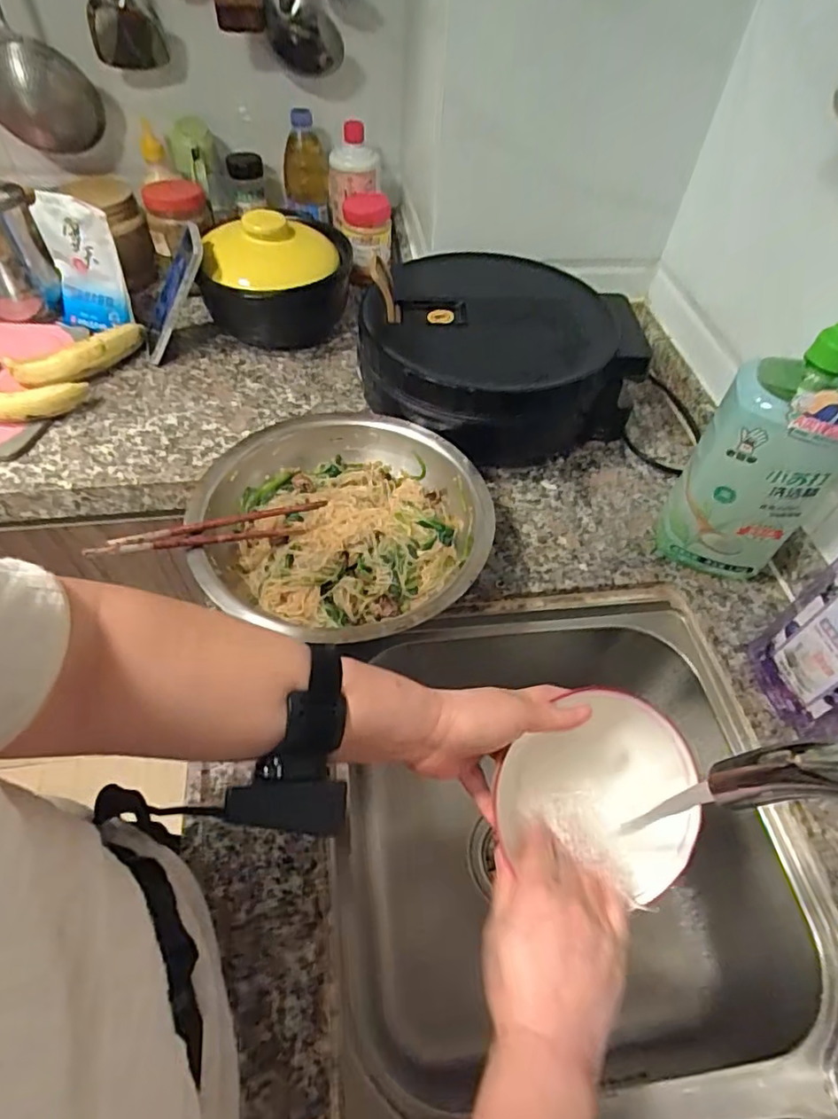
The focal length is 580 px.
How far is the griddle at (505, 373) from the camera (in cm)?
71.3
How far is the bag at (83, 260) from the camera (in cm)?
76.4
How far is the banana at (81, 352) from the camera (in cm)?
74.0
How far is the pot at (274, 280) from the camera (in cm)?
78.5
